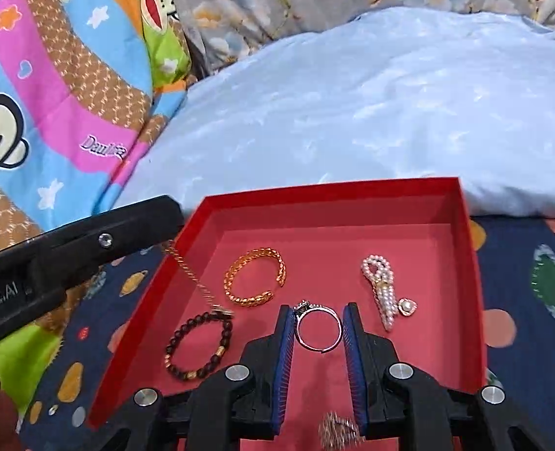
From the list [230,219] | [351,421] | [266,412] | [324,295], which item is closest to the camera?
[266,412]

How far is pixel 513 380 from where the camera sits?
12.3 centimetres

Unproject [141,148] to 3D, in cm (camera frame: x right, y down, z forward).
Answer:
(-25.6, -14.3, 51.4)

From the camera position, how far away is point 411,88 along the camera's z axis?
14.85 inches

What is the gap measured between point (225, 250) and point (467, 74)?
46.1 centimetres

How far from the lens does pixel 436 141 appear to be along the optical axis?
0.873 ft

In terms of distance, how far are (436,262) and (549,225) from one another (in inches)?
4.73

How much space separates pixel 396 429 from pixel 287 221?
0.234 metres

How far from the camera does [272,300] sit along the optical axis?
239 mm

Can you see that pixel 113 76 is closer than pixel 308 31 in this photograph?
Yes

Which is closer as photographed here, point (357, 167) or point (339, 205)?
point (339, 205)

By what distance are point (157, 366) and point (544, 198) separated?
359 mm

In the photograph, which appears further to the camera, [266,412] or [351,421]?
[351,421]

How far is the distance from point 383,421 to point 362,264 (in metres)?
0.173

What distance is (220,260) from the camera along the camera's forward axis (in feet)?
0.973

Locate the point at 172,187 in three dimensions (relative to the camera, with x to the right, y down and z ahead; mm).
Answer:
(-137, -50, 375)

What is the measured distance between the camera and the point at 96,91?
526 mm

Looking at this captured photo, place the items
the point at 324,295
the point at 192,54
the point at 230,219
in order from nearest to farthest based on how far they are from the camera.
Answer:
the point at 324,295, the point at 230,219, the point at 192,54

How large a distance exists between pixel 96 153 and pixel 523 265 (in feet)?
2.076

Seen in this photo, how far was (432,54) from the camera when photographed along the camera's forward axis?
48.2cm

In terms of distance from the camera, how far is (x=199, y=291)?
0.276 metres

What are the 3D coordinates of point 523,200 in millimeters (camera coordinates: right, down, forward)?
(202, -25, 190)

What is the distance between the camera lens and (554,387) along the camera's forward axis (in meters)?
0.104
